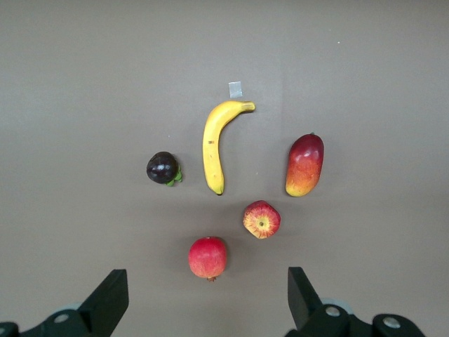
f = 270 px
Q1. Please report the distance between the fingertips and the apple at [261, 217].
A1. 348 millimeters

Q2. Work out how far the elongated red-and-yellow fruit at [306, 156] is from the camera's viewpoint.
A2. 487 millimeters

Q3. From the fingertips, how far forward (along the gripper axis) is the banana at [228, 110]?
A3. 362 millimeters

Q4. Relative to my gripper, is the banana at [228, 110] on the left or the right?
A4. right

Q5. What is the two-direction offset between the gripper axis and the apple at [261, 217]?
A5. 74 millimeters right / 52 millimeters down

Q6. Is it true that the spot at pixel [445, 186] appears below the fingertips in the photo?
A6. no

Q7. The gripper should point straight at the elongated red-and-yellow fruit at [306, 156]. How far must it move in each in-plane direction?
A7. 152 millimeters right / 61 millimeters up

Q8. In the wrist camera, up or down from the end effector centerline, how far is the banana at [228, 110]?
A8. 146 millimeters up

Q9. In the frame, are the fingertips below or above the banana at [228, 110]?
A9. below

